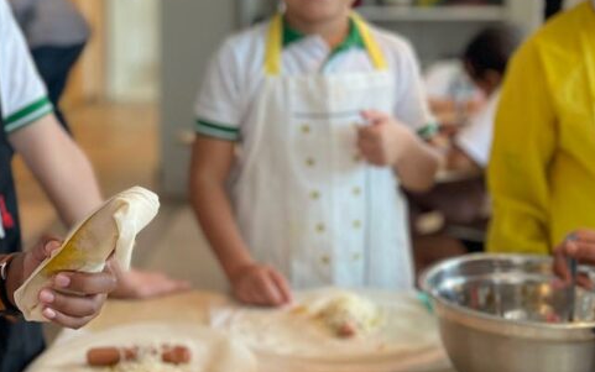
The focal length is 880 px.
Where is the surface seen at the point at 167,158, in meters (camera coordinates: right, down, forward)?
(-0.84, -0.18, 5.71)

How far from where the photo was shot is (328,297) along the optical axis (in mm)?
1450

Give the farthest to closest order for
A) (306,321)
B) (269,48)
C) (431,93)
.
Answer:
(431,93)
(269,48)
(306,321)

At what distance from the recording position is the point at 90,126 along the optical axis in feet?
26.7

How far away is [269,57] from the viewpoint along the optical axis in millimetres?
1689

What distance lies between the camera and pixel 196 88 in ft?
18.5

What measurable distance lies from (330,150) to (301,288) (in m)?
0.27

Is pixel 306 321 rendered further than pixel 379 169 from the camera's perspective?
No

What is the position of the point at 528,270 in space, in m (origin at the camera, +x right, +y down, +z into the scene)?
(0.35, 0.12, 1.34)

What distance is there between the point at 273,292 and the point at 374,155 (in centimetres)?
33

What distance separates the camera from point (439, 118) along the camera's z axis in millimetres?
3778

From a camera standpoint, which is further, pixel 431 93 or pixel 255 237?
pixel 431 93

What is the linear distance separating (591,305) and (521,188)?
0.38 m

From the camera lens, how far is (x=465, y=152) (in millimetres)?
2791

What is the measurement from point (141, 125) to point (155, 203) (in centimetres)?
760

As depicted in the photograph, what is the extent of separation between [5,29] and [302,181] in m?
0.61

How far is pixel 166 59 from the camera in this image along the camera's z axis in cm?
554

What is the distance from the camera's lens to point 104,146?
7.17 metres

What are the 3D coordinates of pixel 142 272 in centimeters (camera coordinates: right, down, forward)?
(-27, 15, 156)

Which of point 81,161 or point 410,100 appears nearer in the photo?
point 81,161

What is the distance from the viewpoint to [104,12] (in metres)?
9.59

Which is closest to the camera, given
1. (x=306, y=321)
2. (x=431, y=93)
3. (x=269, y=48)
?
(x=306, y=321)

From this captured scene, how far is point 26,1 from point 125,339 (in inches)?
62.4
